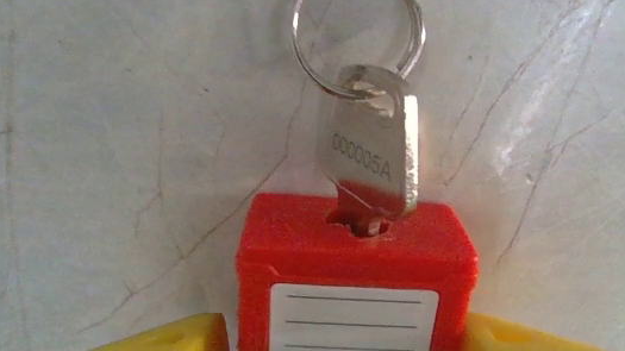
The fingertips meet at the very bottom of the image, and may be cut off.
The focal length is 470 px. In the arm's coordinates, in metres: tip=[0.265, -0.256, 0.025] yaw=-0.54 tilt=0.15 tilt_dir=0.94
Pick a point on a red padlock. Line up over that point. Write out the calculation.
Red padlock: at (352, 275)
Where the gripper would land: (337, 339)
Gap right in the picture ≈ 0.003 m
Gap up in the picture ≈ 0.025 m
Picture right, in the arm's axes = (cos(yaw), sin(yaw)) = (cos(-0.54), sin(-0.54)) = (0.858, -0.514)
Picture up, in the arm's axes = (-sin(yaw), cos(yaw)) = (0.514, 0.858)
Move = gap right * picture right + gap up * picture up = 0.003 * (0.858, -0.514) + 0.025 * (0.514, 0.858) = (0.015, 0.020) m
Goal = tip + move = (0.265, -0.256) + (0.015, 0.020) = (0.280, -0.236) m
Distance to move = sqrt(0.015^2 + 0.020^2) = 0.025 m
Lined up already (within 0.02 m)? 0.025 >= 0.02, so no
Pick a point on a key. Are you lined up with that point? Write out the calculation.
Key: at (370, 155)
Where the gripper would land: (337, 339)
Gap right in the picture ≈ 0.006 m
Gap up in the picture ≈ 0.041 m
Picture right, in the arm's axes = (cos(yaw), sin(yaw)) = (cos(-0.54), sin(-0.54)) = (0.858, -0.514)
Picture up, in the arm's axes = (-sin(yaw), cos(yaw)) = (0.514, 0.858)
Move = gap right * picture right + gap up * picture up = 0.006 * (0.858, -0.514) + 0.041 * (0.514, 0.858) = (0.026, 0.032) m
Goal = tip + move = (0.265, -0.256) + (0.026, 0.032) = (0.291, -0.224) m
Distance to move = sqrt(0.026^2 + 0.032^2) = 0.041 m
Lined up (within 0.02 m)? 0.041 >= 0.02, so no
